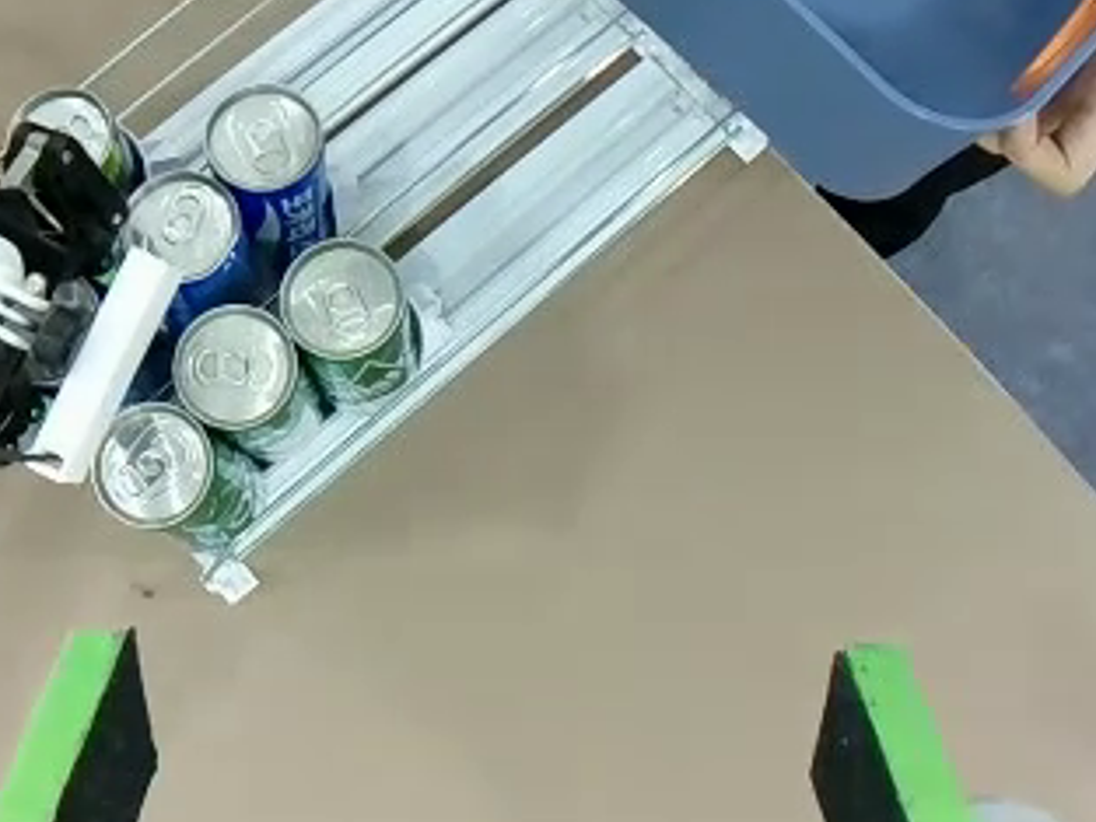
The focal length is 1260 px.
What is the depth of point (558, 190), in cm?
66.9
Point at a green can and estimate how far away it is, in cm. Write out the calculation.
Position in the image: (344, 306)
Endpoints: (302, 345), (405, 293)
Apparent size = sqrt((405 - 302)^2 + (345 - 293)^2) = 115 px
True size ≈ 4.7 cm
Depth = focal length * true size / apparent size = 1260 * 4.7 / 115 = 51.5 cm
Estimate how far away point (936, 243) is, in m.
1.63
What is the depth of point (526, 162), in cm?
67.4
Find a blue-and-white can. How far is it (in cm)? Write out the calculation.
Position in the image: (267, 138)
Endpoints: (235, 197), (323, 148)
Apparent size = sqrt((323 - 235)^2 + (197 - 148)^2) = 101 px
True size ≈ 4.4 cm
Depth = focal length * true size / apparent size = 1260 * 4.4 / 101 = 54.9 cm
